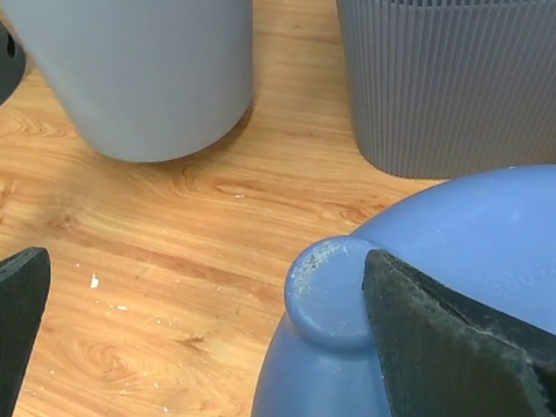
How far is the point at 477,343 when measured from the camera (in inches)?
3.45

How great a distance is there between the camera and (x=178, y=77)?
41.7cm

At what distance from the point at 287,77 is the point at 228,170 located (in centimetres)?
14.0

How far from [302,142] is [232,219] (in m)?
0.11

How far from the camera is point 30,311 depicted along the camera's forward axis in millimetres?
132

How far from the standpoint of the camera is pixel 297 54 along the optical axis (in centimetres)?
61.8

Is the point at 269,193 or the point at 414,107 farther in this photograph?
the point at 269,193

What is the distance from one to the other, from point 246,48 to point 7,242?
1.017 feet

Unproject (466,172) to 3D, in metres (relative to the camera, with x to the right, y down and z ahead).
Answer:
(0.167, -0.032, 0.489)

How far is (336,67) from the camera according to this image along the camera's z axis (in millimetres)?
598

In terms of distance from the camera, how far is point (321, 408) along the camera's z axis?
0.482ft

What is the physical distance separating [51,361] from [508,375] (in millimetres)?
445

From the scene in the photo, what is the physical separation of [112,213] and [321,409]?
42.1 cm

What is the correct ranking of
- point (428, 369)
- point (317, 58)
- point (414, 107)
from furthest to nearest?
point (317, 58)
point (414, 107)
point (428, 369)

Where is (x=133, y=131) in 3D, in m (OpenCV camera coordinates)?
(-0.127, -0.067, 0.453)

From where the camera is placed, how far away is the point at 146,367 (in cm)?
43.3

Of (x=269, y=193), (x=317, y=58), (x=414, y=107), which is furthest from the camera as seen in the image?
(x=317, y=58)

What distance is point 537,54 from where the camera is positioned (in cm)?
36.3

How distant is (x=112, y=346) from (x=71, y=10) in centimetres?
27.3

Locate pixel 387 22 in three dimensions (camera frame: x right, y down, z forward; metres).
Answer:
(0.072, -0.123, 0.357)

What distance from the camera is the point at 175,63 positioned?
405mm

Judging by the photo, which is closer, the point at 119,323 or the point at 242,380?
the point at 242,380

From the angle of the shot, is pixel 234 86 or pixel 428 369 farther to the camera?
pixel 234 86
